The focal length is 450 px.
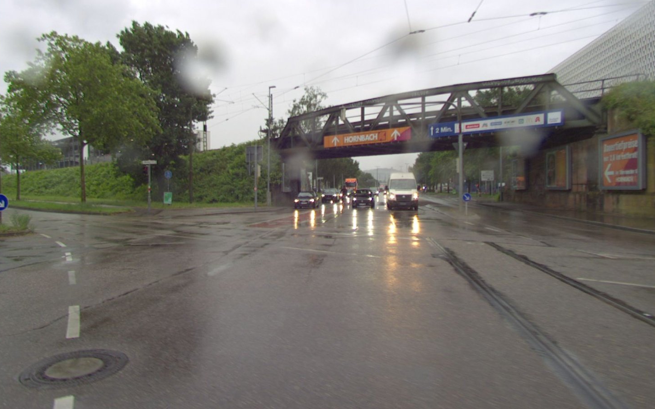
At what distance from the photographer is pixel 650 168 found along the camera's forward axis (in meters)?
22.2

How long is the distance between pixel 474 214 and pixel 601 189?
853 centimetres

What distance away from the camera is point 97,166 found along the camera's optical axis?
73729 mm

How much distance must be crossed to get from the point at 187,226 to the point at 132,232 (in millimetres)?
3491

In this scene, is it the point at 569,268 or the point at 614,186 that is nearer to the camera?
the point at 569,268

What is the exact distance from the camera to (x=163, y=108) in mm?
39674

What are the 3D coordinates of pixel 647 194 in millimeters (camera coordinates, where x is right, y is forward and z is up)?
(14796, 22557, 483)

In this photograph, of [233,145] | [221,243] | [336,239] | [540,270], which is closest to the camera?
[540,270]

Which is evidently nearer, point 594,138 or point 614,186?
point 614,186

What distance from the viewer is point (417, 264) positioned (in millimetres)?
9430

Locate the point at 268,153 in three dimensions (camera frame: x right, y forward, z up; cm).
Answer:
(-613, 4548, 504)

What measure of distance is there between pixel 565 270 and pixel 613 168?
19366mm

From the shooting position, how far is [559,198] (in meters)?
32.6

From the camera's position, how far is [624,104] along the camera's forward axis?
24.1m

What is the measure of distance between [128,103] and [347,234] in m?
27.9

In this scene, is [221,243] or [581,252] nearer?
[581,252]

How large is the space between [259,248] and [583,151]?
24.8 m

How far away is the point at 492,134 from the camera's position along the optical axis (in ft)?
104

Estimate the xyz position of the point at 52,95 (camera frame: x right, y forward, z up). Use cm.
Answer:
(-1840, 2835, 704)

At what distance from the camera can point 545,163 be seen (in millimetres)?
34074

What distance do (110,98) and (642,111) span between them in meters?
31.1

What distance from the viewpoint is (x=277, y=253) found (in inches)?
433

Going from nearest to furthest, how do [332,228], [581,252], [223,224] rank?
[581,252], [332,228], [223,224]
